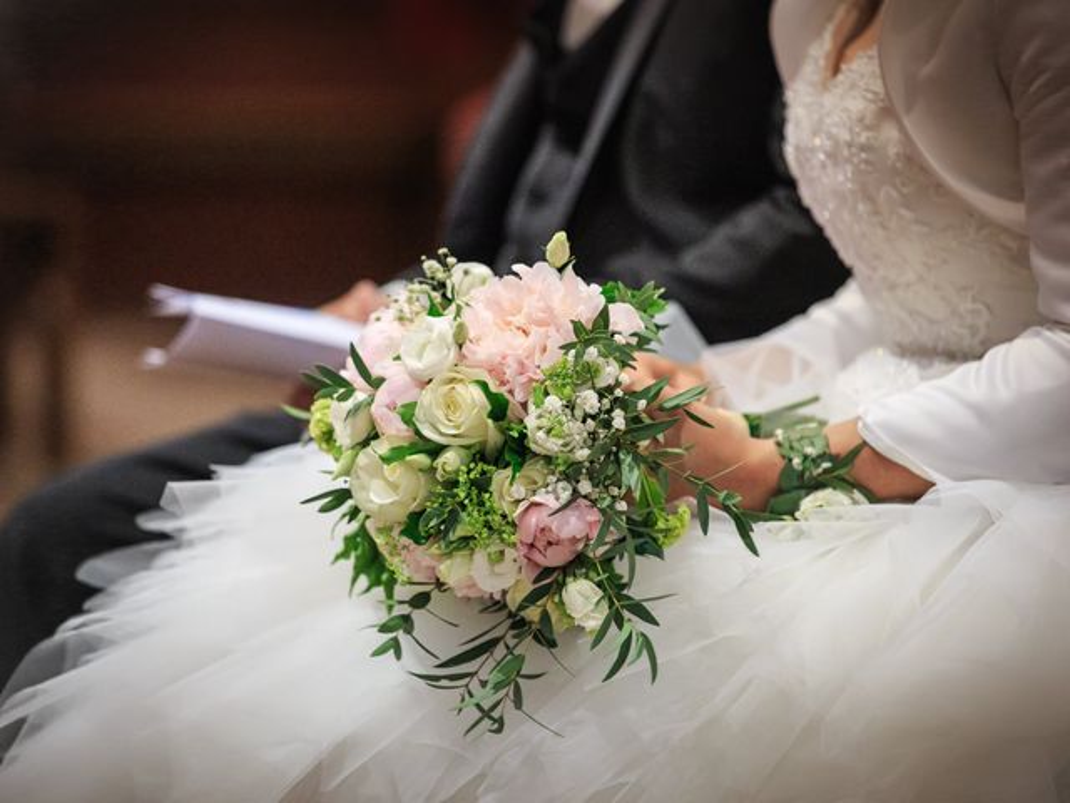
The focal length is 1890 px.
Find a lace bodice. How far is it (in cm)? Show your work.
Location: (900, 218)
Edge pixels: (799, 74), (990, 345)
Apparent size = √((990 − 799)² + (345 − 74)²) = 332 px
True size ≈ 27.3 cm
Distance from the camera = focal length × true size ÷ apparent size = 1890 × 27.3 ÷ 332 = 155.4 cm
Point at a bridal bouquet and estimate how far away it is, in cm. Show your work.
Location: (507, 467)
Edge pixels: (484, 266), (524, 711)
Apparent size = √((524 − 484)² + (711 − 266)²) = 447 px
True size ≈ 31.8 cm
Distance from the camera = focal length × true size ÷ apparent size = 1890 × 31.8 ÷ 447 = 134.5 cm
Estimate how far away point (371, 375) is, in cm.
139.8
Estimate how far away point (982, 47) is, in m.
1.408
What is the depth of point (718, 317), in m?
2.088
